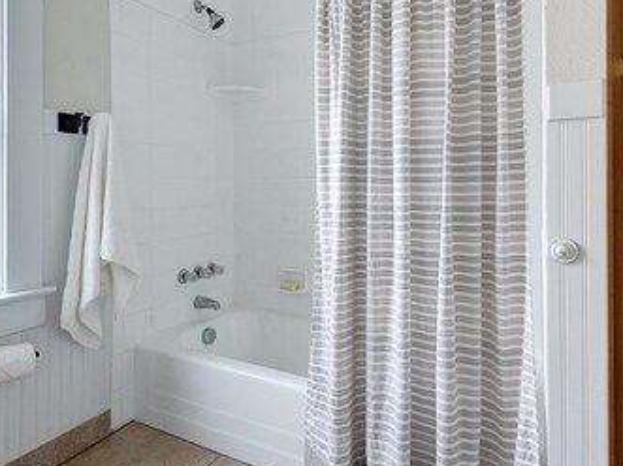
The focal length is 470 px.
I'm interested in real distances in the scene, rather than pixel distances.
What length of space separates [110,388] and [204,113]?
1361mm

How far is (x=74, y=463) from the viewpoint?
1.69m

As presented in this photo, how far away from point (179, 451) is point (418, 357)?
102cm

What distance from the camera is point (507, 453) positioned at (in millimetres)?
1313

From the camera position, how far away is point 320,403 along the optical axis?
1.51 meters

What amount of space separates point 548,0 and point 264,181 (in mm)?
1663

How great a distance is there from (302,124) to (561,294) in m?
1.60

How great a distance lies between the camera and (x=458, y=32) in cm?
133

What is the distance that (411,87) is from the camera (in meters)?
1.37

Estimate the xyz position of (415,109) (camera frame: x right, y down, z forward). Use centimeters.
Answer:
(29, -36, 137)

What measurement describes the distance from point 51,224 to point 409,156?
1.26m

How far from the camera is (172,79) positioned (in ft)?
7.05

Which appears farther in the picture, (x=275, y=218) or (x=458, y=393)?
(x=275, y=218)

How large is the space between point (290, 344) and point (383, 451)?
110cm

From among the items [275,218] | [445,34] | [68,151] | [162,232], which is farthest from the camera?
[275,218]

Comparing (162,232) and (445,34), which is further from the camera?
(162,232)

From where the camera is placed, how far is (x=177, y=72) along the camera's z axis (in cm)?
218

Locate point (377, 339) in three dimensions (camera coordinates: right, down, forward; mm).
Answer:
(189, 312, 1428)

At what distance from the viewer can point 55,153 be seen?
5.35 ft

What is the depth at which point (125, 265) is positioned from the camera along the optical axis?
1.71m

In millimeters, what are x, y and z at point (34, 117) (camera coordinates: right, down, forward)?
(-942, -394, 1525)

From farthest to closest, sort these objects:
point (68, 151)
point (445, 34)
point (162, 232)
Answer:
point (162, 232) → point (68, 151) → point (445, 34)

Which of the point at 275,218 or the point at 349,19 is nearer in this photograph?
the point at 349,19
